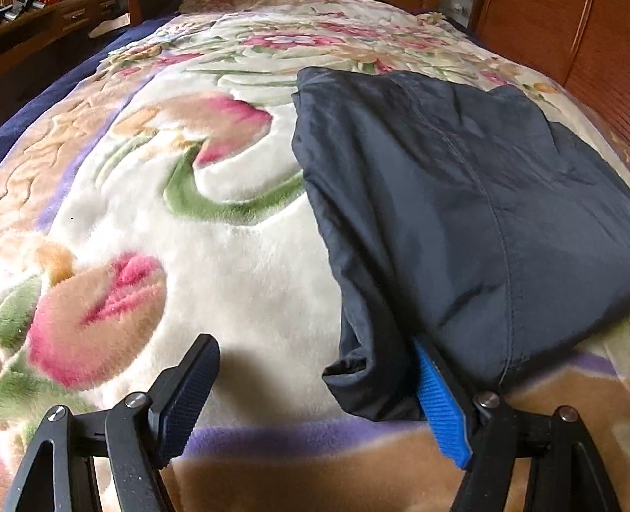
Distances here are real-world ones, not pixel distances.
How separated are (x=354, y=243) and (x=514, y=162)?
0.161 m

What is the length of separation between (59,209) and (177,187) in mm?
98

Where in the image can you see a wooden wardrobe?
(614,56)

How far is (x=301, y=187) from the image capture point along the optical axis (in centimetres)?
19.3

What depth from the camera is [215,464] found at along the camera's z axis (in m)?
0.083

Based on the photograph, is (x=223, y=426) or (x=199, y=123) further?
(x=199, y=123)

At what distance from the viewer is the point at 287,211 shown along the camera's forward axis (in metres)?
0.179

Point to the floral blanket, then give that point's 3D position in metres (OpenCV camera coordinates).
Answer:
(221,238), at (-0.051, -0.010, 0.160)

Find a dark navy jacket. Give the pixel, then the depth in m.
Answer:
(466, 208), 0.138 m

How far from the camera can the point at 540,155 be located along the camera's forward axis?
196 millimetres

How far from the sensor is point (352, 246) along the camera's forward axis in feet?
0.391

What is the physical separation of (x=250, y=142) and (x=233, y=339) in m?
0.161

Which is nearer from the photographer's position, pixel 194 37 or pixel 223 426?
pixel 223 426

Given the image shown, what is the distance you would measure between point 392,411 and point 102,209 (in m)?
0.205

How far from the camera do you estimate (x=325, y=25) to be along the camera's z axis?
2.289 feet

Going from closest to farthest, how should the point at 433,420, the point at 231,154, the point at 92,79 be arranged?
the point at 433,420 → the point at 231,154 → the point at 92,79

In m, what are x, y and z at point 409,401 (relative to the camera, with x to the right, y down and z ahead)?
(0.036, 0.054, 0.101)

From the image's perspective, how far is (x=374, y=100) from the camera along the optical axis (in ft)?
0.664

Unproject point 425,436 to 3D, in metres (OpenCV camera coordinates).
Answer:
(0.044, 0.071, 0.099)

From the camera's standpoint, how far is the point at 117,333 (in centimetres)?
11.2
